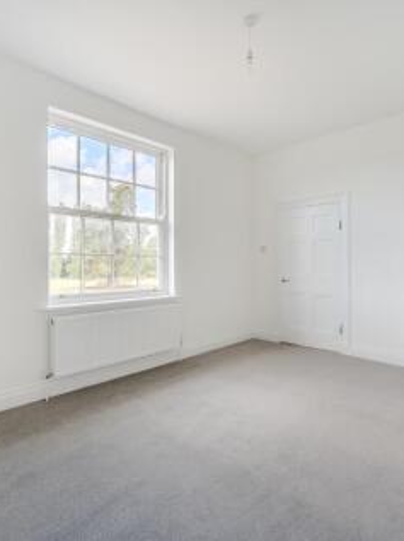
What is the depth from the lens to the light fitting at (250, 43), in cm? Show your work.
Edge pixels: (254, 12), (248, 68)
True size across the view ≈ 38.0 cm
Size in pixels = sqrt((254 - 248)^2 + (68 - 12)^2) = 56 px
Focal length ≈ 320 px
Distance from the camera = focal length * true size / size in pixels = 320 * 38.0 / 56 = 217.1 cm
